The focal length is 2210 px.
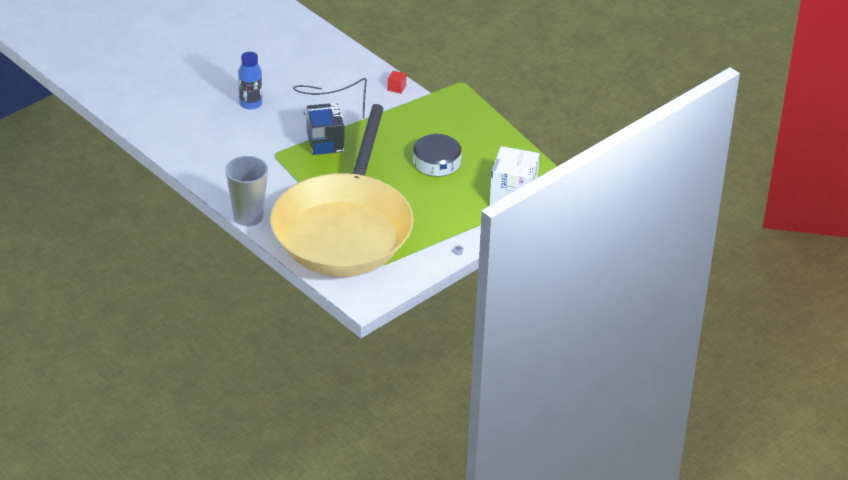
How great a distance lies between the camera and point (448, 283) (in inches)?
145.22

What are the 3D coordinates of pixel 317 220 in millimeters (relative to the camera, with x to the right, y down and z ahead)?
(-181, -33, 3762)

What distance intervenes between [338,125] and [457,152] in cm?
21.4

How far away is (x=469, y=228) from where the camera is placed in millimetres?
3763

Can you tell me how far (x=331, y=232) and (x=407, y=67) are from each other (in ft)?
5.664

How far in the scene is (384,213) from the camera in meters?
3.778

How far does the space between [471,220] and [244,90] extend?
1.663 feet

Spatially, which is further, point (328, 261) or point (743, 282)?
point (743, 282)

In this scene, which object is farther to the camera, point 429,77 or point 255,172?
point 429,77

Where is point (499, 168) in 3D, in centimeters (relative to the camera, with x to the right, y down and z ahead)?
(12.8, -12.2, 375.7)

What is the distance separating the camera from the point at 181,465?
4391mm

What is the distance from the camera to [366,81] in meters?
4.069

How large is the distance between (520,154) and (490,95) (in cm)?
156.2

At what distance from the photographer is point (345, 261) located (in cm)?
368.5

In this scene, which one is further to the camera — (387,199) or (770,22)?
(770,22)

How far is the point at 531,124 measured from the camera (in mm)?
5254

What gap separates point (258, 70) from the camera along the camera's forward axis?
155.81 inches
